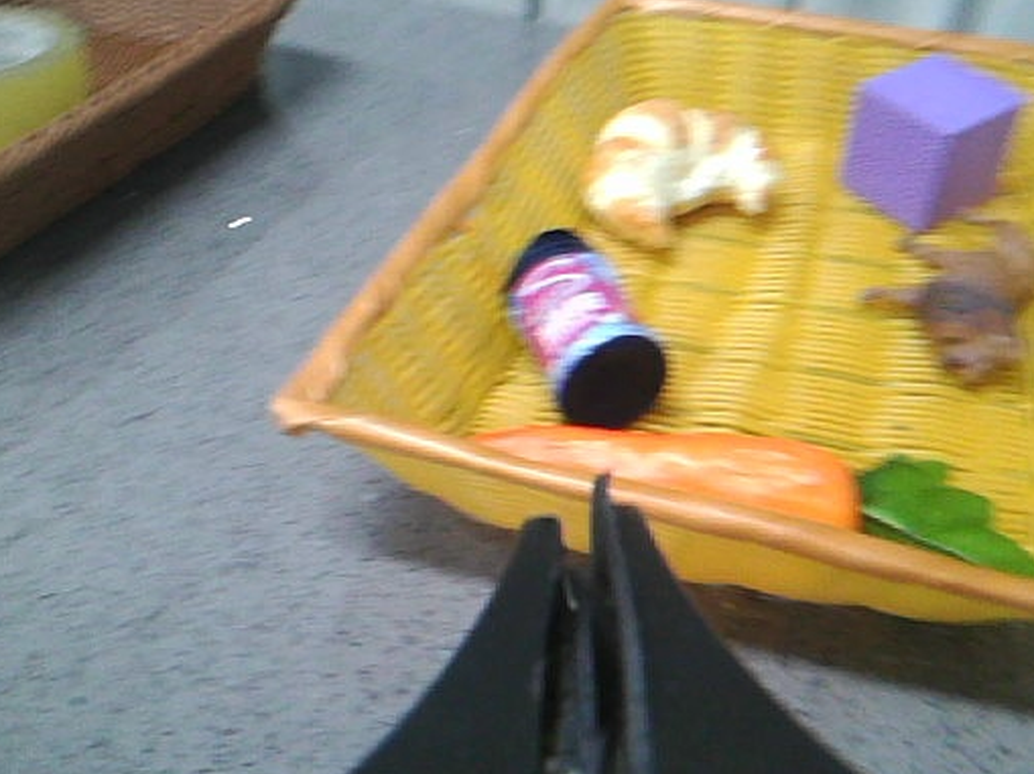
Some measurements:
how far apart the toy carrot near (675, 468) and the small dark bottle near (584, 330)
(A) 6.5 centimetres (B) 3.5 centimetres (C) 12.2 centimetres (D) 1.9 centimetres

(A) 6.5 centimetres

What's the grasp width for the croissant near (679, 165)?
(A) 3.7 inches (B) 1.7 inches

(A) 3.7 inches

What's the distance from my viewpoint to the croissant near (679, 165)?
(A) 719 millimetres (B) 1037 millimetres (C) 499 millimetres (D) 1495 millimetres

(C) 499 millimetres

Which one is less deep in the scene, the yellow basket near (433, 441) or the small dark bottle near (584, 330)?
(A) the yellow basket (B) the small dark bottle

(A) the yellow basket

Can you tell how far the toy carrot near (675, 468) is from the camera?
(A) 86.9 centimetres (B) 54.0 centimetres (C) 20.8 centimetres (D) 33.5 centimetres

(D) 33.5 centimetres

